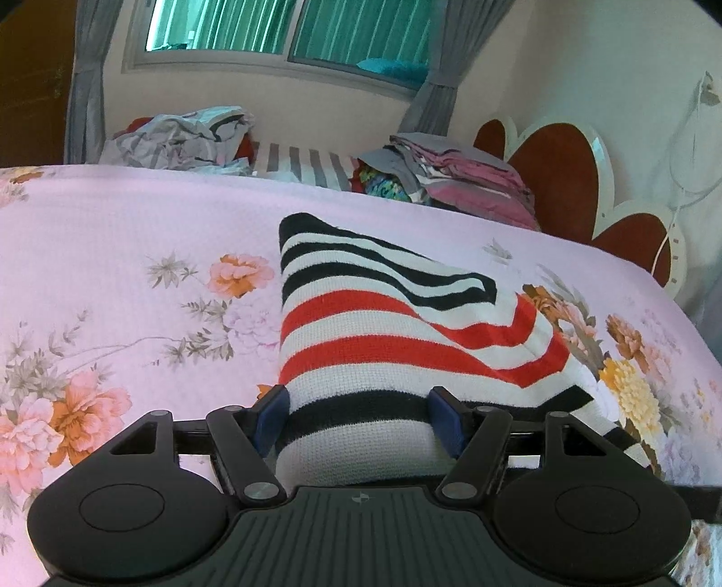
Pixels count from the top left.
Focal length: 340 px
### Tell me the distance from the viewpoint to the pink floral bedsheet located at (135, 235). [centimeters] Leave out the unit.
28.1

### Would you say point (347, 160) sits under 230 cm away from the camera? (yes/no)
yes

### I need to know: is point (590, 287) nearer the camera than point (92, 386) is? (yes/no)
no

